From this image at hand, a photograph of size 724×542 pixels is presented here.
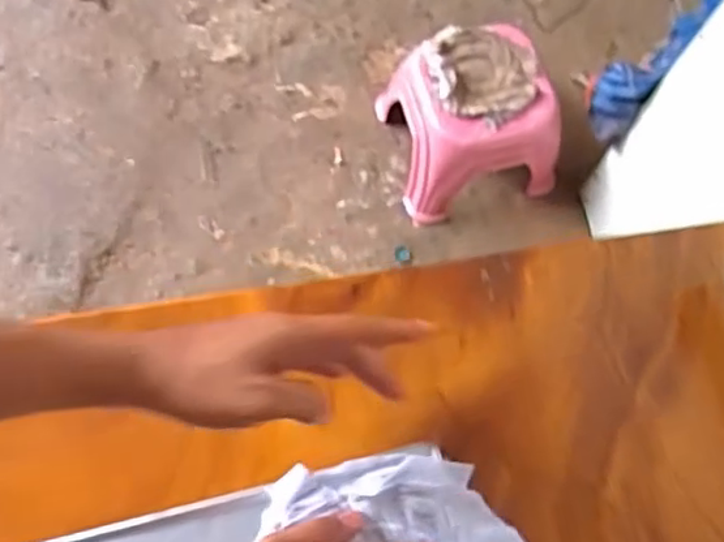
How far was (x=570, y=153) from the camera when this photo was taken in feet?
5.168

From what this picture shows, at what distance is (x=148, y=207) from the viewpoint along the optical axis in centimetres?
151.3

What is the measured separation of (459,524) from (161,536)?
202 millimetres

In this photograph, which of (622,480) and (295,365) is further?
(622,480)

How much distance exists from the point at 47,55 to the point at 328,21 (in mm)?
625

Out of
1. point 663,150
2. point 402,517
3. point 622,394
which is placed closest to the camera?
point 402,517

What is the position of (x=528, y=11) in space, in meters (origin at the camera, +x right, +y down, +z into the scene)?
(0.374, -0.583, 1.713)

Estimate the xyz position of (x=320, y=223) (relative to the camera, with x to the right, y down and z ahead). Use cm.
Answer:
(-8.3, -9.5, 152.1)

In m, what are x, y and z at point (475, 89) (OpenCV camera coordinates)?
(0.197, -0.316, 1.331)

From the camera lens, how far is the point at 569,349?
0.577 meters

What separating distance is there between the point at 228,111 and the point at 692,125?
2.967ft

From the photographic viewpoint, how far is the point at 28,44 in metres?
1.712

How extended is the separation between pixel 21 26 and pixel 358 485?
157.7cm

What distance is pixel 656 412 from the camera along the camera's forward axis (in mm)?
569

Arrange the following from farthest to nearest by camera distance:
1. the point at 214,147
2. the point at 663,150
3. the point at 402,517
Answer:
the point at 214,147 → the point at 663,150 → the point at 402,517

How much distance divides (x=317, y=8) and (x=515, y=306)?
4.251 feet

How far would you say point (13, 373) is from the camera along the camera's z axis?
0.362m

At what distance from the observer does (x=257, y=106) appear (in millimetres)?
1640

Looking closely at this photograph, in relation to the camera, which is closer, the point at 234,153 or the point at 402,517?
the point at 402,517

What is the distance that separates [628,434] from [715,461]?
2.76 inches

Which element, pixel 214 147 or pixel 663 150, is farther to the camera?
pixel 214 147

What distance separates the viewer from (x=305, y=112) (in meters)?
1.601

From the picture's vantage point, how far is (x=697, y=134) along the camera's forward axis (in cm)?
121.8
